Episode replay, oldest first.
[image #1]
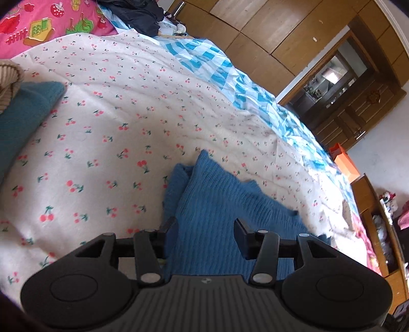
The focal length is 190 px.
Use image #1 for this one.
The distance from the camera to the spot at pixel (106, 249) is 7 centimetres.
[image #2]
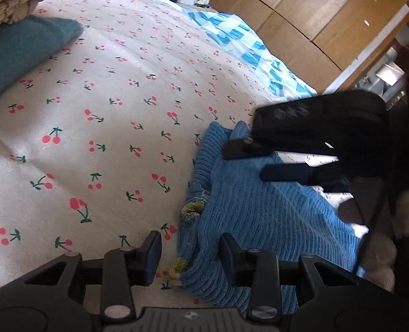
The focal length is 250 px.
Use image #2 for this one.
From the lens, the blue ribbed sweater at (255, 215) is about 20 centimetres away.
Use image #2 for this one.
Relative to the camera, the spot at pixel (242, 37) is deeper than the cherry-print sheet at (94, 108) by 76 centimetres.
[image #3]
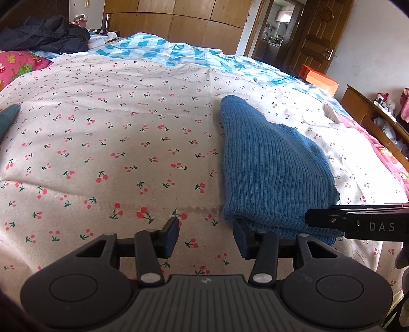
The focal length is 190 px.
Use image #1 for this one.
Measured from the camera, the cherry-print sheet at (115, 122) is 23 centimetres away.
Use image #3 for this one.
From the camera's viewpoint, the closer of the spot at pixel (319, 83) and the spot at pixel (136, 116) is the spot at pixel (136, 116).
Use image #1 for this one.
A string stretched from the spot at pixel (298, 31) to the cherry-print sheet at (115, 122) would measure 227 centimetres.
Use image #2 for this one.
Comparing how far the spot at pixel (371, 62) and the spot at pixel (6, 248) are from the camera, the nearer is the spot at pixel (6, 248).
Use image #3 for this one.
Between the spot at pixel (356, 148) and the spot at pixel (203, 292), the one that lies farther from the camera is the spot at pixel (356, 148).
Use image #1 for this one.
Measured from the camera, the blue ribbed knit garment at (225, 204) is 26 centimetres away.
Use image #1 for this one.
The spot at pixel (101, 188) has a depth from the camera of 18 centimetres.
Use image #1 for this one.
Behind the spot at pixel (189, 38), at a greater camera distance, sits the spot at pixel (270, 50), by 82 centimetres.
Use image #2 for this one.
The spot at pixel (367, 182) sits 13 centimetres from the camera.
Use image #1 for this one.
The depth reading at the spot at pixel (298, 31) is 145 centimetres.
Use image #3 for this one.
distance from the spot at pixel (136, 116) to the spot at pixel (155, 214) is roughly 19 centimetres
